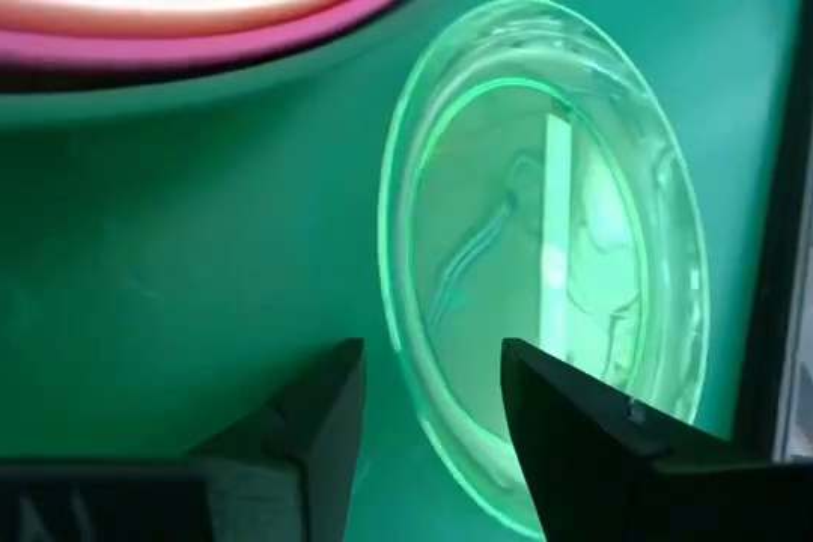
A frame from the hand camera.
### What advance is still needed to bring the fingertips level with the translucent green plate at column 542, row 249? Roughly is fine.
2 in.

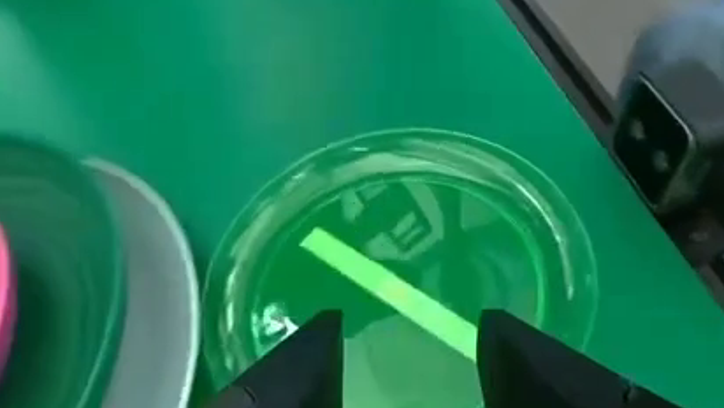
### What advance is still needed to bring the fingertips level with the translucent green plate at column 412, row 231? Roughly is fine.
5 in.

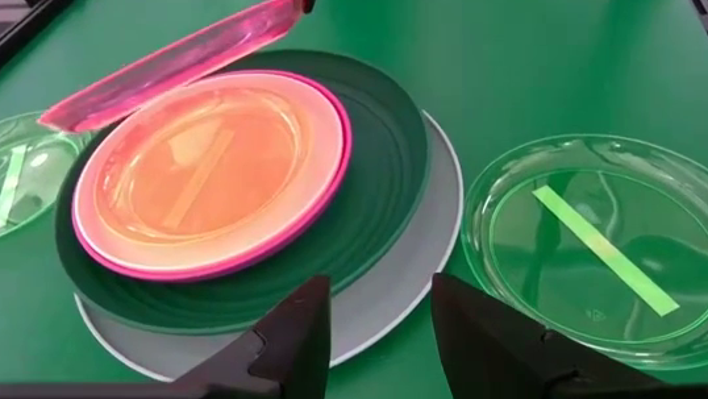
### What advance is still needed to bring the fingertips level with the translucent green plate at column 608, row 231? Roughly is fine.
5 in.

